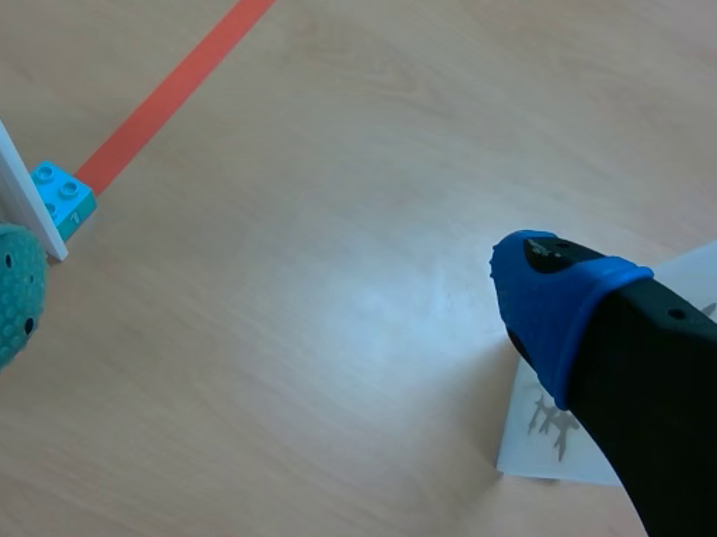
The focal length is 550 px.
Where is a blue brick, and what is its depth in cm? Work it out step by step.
Position in the image: (68, 198)
Edge pixels: (51, 163), (81, 223)
Size in the image = √((81 - 51)² + (223 - 163)²) = 67 px
Real size ≈ 3.7 cm
Depth = focal length × real size / size in the image = 550 × 3.7 / 67 = 30.4 cm
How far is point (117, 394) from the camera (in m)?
0.28
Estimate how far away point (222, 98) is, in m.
0.36
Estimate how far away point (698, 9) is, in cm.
50.2
